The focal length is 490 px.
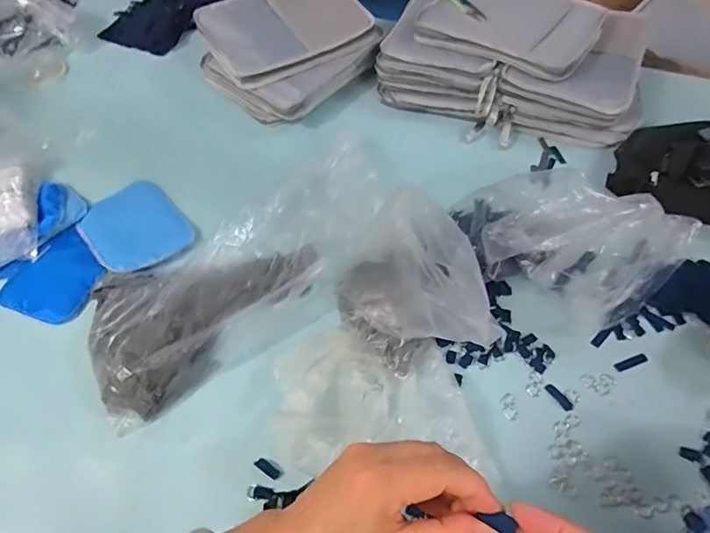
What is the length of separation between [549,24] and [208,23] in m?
0.636

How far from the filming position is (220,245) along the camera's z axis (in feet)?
2.397

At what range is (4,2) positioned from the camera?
3.426ft

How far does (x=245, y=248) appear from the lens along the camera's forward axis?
2.432 ft

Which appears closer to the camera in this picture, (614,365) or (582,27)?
(614,365)

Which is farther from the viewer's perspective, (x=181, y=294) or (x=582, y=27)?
(x=582, y=27)

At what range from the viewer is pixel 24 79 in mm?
1055

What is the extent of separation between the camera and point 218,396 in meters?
0.662

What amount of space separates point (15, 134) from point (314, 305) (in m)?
0.668

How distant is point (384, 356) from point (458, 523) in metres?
0.378

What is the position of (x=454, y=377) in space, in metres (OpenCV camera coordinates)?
(0.133, 0.148, 0.660)

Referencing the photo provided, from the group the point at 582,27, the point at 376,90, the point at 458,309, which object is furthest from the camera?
the point at 376,90

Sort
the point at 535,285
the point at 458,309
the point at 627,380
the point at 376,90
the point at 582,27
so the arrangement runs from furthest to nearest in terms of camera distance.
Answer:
1. the point at 376,90
2. the point at 582,27
3. the point at 535,285
4. the point at 627,380
5. the point at 458,309

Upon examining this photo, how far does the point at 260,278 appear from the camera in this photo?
728 mm

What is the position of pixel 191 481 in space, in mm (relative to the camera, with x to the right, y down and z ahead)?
(-208, 274, 629)

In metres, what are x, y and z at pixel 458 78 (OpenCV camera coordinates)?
(0.187, -0.339, 0.893)

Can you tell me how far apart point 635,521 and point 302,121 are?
31.54 inches

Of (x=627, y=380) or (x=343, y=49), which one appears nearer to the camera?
(x=627, y=380)

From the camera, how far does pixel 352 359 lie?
657 mm

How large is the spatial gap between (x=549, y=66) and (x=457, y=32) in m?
0.181

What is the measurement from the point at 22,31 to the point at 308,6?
0.620 meters

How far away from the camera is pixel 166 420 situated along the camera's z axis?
650 millimetres

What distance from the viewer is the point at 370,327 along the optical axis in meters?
0.662
